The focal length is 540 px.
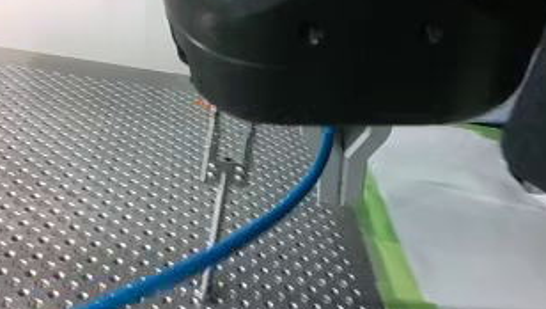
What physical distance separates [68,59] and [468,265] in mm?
601

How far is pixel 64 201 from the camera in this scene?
49.8 centimetres

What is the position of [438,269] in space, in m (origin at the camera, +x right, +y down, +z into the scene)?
(0.164, 0.113, 0.524)

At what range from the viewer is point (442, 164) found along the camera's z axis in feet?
2.447

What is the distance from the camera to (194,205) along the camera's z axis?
532 millimetres

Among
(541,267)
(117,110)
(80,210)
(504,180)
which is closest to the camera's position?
(80,210)

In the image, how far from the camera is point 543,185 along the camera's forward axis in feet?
2.545

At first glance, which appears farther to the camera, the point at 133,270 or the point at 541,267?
the point at 541,267

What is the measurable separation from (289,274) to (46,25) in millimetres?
972

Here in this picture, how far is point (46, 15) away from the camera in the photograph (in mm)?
1195

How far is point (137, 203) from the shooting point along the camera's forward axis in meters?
0.518

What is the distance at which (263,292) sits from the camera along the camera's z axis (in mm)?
442

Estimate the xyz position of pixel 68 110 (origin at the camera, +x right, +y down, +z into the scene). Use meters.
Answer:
(-0.240, -0.051, 0.649)

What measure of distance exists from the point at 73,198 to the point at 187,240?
115 millimetres

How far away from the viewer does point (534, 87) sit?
0.809m

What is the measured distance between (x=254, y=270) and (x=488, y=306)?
219 millimetres

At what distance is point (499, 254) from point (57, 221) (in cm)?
44.5

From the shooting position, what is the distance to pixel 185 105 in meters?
0.728

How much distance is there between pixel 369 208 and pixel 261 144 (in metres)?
0.164

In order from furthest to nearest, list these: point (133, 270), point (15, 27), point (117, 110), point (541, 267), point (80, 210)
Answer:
1. point (15, 27)
2. point (117, 110)
3. point (541, 267)
4. point (80, 210)
5. point (133, 270)

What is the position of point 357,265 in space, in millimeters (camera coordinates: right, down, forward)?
(79, 104, 498)

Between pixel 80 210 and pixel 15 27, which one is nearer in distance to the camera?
pixel 80 210
